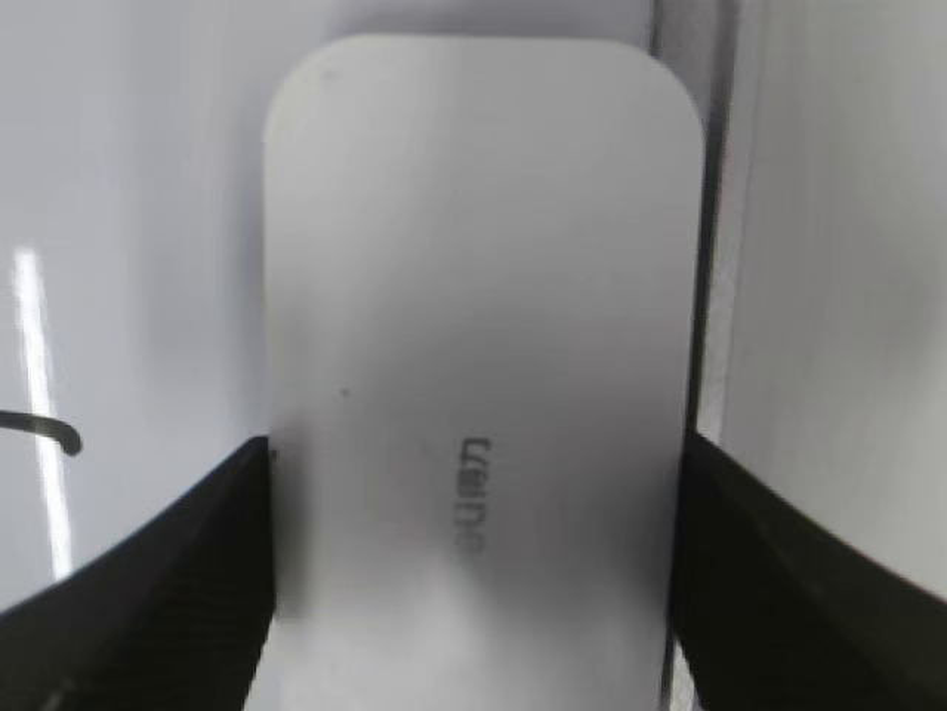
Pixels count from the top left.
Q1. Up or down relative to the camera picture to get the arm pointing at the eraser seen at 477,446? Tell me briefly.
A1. Should be up.

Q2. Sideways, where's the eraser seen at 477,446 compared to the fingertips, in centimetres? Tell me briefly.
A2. Just about 0.1 centimeters to the right.

